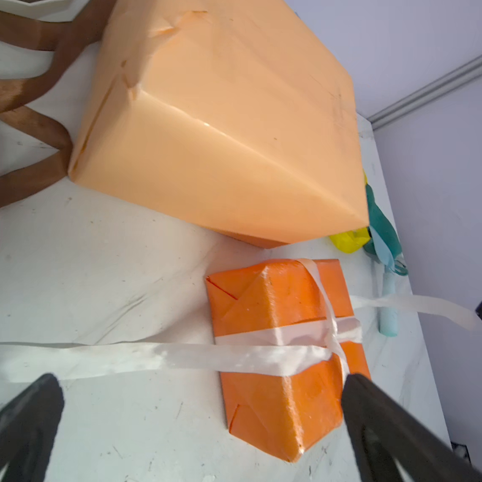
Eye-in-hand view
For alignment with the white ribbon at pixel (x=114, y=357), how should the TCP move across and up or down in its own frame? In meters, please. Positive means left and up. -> [0.072, -0.096]
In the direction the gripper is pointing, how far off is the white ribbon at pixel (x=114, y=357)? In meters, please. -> 0.094
